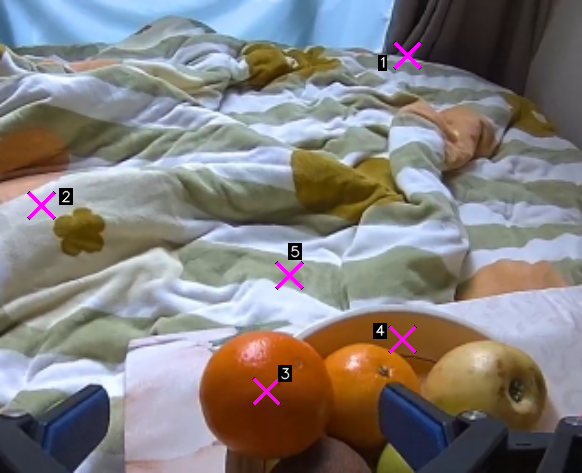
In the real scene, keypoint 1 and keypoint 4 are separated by 127.1 cm, point to point.
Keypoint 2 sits 53.2 cm from the camera.
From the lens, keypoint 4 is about 27.0 cm away.
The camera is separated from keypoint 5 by 55.9 cm.
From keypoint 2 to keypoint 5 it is 32.4 cm.
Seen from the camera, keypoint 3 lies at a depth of 17.3 cm.
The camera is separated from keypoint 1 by 134.0 cm.
